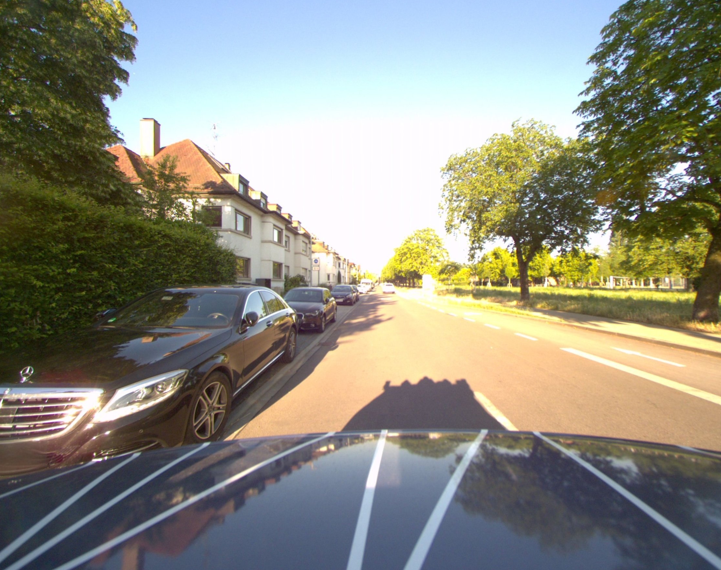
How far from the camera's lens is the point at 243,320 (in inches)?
217

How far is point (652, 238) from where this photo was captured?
28.0ft

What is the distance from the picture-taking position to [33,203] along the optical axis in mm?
5660

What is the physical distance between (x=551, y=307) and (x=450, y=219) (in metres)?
7.19

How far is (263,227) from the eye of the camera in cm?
2375

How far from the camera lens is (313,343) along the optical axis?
853 cm

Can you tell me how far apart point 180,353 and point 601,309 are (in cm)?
1463

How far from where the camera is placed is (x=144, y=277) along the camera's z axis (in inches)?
308

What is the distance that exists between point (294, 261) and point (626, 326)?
93.8 ft

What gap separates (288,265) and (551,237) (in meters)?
23.3

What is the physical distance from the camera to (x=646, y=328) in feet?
26.7

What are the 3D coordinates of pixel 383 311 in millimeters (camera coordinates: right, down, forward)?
(1464, 1524, 17222)

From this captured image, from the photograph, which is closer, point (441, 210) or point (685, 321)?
point (685, 321)

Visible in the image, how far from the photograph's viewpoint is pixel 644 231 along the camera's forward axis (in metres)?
7.50

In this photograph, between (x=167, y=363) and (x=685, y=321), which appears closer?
(x=167, y=363)

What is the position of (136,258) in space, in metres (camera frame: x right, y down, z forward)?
(-5.33, -0.63, 7.62)

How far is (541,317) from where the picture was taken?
11.3 metres

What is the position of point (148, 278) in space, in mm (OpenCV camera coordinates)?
(-5361, -166, 8087)

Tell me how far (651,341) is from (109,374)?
9868 millimetres

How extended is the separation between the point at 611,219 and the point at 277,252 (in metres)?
22.2

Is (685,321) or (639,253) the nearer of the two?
(685,321)

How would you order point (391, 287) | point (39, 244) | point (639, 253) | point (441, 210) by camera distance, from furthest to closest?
point (391, 287)
point (639, 253)
point (441, 210)
point (39, 244)

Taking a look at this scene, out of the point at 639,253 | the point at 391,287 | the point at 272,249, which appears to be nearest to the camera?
the point at 272,249
